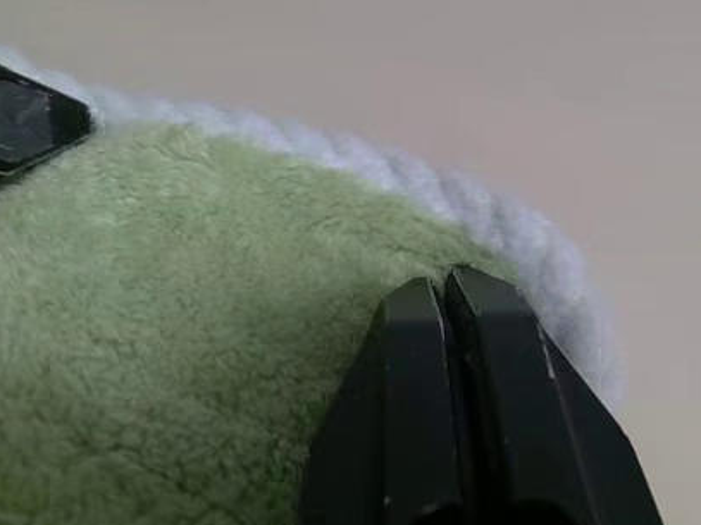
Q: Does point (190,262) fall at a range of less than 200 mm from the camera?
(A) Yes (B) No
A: (A)
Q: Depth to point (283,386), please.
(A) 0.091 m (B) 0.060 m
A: (A)
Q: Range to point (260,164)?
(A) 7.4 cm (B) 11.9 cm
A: (B)
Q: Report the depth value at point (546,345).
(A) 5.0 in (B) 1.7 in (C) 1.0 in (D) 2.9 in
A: (D)
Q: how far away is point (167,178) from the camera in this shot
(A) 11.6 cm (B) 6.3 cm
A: (A)
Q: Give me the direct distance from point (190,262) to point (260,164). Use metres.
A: 0.024 m
